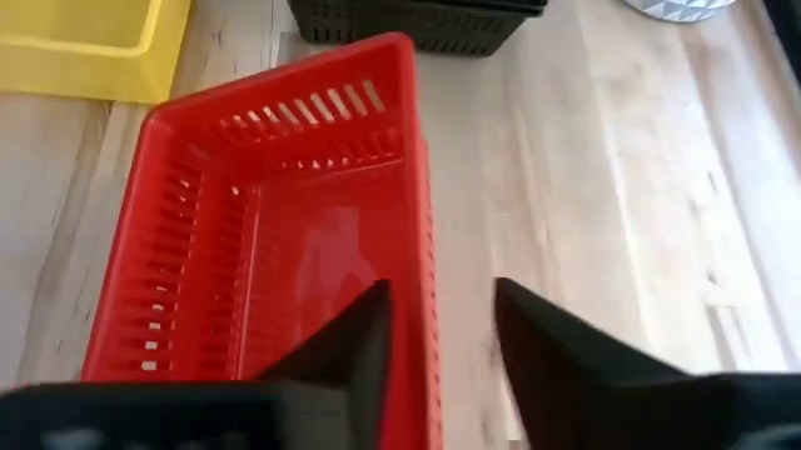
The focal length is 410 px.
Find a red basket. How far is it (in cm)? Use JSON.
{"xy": [277, 214], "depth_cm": 18.7}
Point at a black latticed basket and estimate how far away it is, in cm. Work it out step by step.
Position in the image: (457, 26)
Edges: (299, 28), (516, 28)
Apparent size = 516 − 299 = 217 px
True size ≈ 13.3 cm
Depth = focal length × true size / apparent size = 410 × 13.3 / 217 = 25.1 cm
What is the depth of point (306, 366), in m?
0.061
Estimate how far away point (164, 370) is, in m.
0.149
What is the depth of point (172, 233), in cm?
15.9
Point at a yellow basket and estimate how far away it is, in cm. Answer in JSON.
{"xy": [93, 49], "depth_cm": 18.2}
